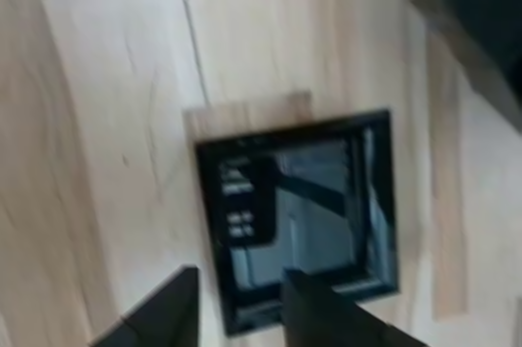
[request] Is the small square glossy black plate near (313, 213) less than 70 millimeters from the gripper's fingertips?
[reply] Yes.
